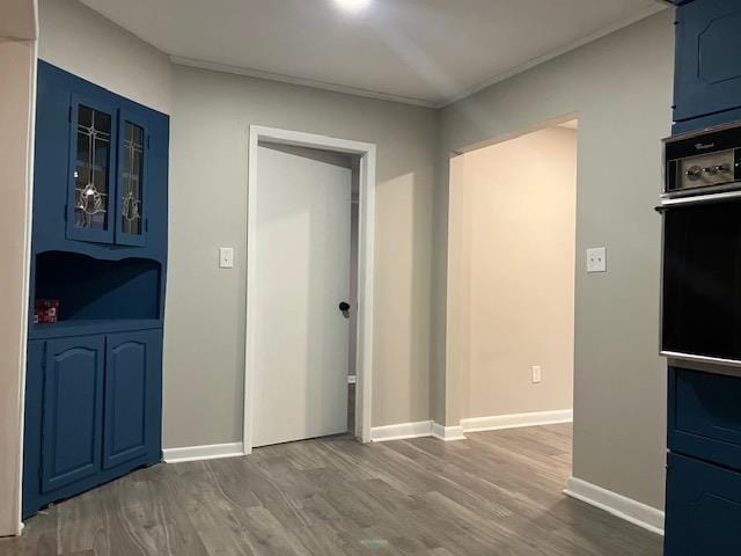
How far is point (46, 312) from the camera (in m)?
3.174
